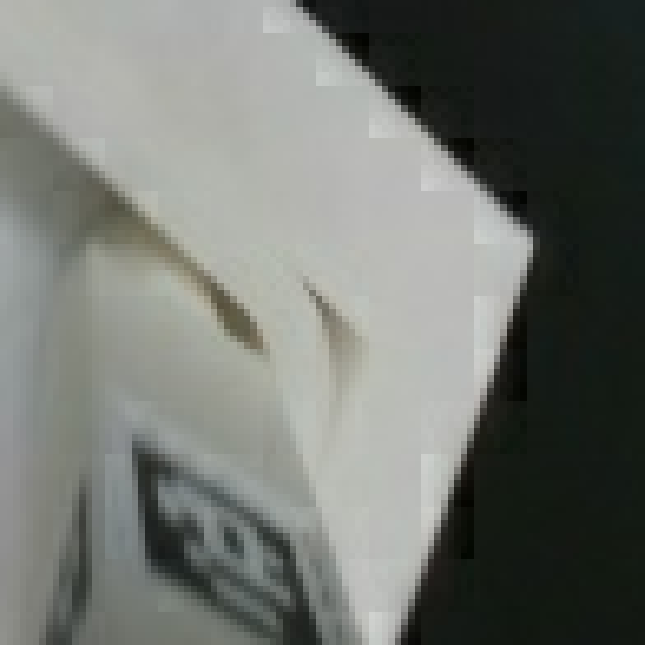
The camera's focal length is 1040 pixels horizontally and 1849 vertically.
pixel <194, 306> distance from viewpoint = 165 millimeters
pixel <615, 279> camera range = 206 millimeters
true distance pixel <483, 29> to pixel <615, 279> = 38 millimeters
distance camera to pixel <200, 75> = 153 millimeters
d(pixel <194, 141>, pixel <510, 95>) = 68 millimeters
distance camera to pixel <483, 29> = 192 millimeters
